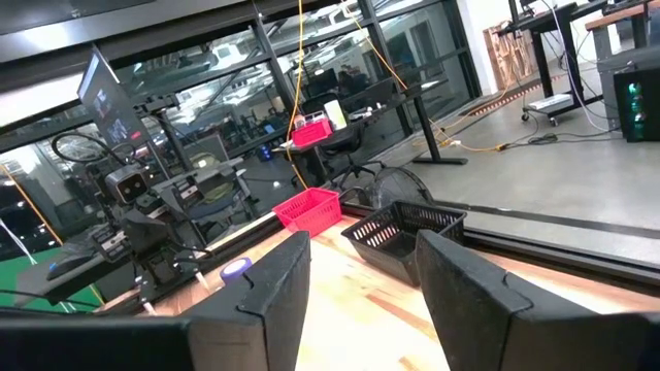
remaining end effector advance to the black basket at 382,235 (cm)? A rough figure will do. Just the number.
37
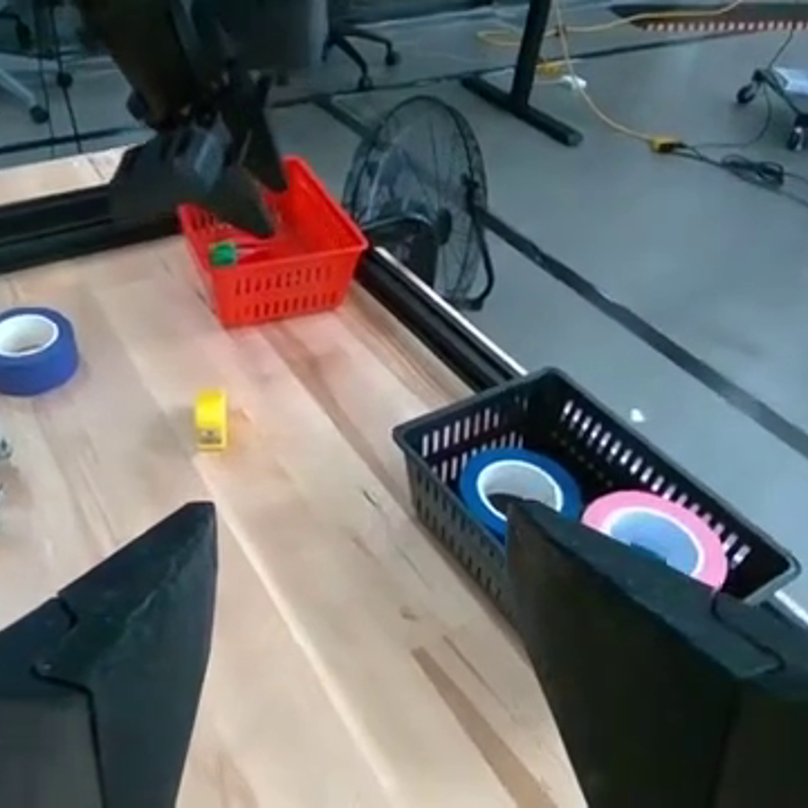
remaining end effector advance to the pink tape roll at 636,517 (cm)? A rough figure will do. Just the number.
20
